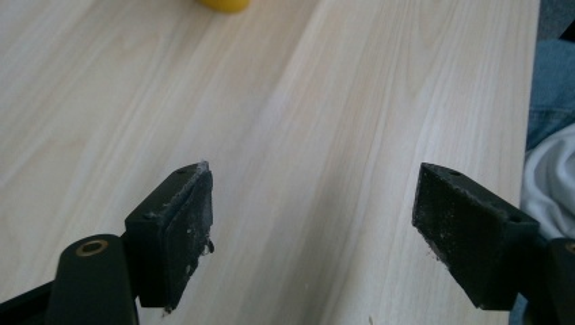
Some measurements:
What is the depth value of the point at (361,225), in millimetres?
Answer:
Around 153 mm.
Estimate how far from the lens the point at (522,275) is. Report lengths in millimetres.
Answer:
Around 67 mm.
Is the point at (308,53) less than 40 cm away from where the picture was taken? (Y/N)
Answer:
Y.
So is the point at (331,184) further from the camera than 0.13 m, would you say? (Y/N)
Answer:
Y.
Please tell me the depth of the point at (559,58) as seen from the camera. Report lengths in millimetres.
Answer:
Around 302 mm.
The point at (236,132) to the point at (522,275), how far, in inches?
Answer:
Around 5.5 in.
